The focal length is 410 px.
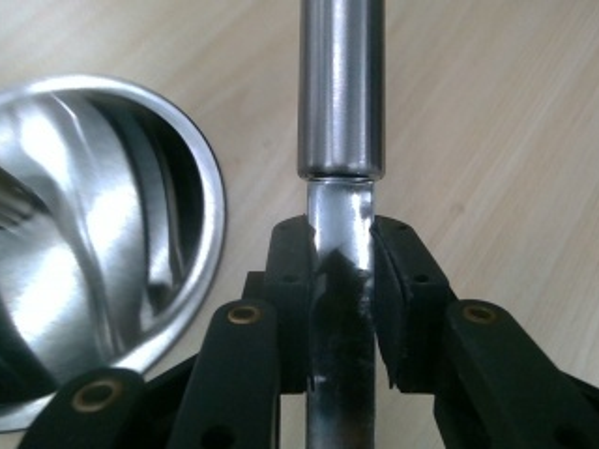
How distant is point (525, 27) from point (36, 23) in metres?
0.25

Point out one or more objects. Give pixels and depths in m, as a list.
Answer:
- rod [339, 103]: 0.093 m

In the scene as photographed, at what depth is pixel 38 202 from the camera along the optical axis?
0.16 metres

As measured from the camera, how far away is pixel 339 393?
0.296ft

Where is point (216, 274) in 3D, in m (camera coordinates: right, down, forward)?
(-0.032, 0.019, 0.158)

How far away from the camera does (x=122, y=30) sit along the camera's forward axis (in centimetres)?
20.0

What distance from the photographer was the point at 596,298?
0.510ft

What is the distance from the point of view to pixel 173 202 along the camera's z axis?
16.6cm

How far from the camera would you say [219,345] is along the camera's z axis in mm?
63

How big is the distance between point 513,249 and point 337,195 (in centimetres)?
10.3

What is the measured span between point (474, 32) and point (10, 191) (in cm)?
21.6

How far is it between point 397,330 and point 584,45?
206 mm

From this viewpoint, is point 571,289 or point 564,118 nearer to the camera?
point 571,289

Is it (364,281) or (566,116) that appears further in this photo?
(566,116)

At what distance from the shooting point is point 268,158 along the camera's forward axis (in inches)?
6.90

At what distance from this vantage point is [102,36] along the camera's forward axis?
199 millimetres

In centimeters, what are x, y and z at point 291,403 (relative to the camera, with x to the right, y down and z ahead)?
(-0.3, 6.1, 13.8)

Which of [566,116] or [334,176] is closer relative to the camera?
[334,176]
